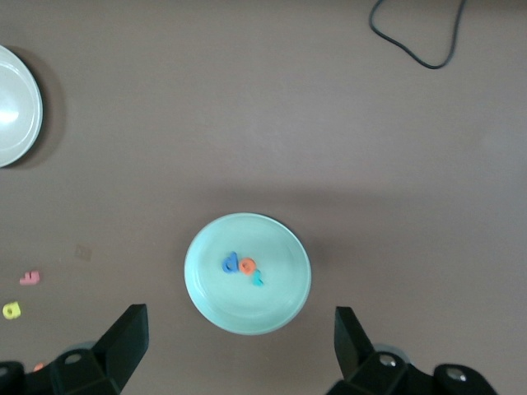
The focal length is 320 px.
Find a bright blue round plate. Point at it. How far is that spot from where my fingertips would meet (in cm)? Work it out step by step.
Where the fingertips would meet: pixel (244, 314), depth ~ 16.4 cm
Bright blue round plate: pixel (244, 306), depth ~ 52.8 cm
Ahead = object depth - fingertip depth = 52.8 - 16.4 = 36.4 cm
Right of the fingertips ~ -2.5 cm
Down from the fingertips ~ 11.9 cm
Straight-line distance = sqrt(ahead**2 + right**2 + down**2) = sqrt(36.4**2 + (-2.5)**2 + 11.9**2) = 38.4 cm
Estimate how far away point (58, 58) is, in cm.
50.7
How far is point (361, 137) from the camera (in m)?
0.484
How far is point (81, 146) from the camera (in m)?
0.524
